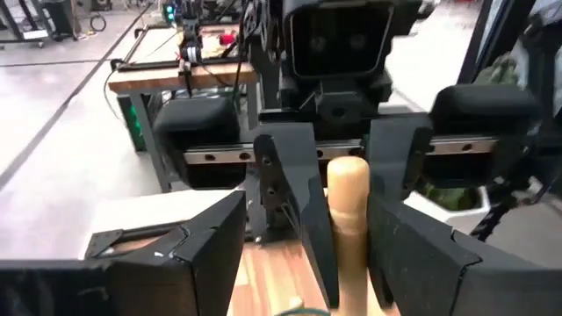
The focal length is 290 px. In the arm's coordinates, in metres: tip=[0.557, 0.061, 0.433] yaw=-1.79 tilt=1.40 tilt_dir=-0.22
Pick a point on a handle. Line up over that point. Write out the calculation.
Handle: at (348, 219)
Going straight down, the gripper lands at: (308, 230)
Offset right in the picture ≈ 0.015 m
Offset up in the picture ≈ 0.001 m
Picture right, in the arm's axes = (cos(yaw), sin(yaw)) = (cos(-1.79), sin(-1.79)) = (-0.217, -0.976)
Picture up, in the arm's axes = (-sin(yaw), cos(yaw)) = (0.976, -0.217)
Move = offset right × picture right + offset up × picture up = 0.015 × (-0.217, -0.976) + 0.001 × (0.976, -0.217) = (-0.002, -0.015) m
Target = tip + move = (0.557, 0.061) + (-0.002, -0.015) = (0.555, 0.046) m
Distance to move = √((-0.002)² + (-0.015)²) = 0.015 m
Lined up before the move (within 0.02 m)? 0.015 < 0.02, so yes
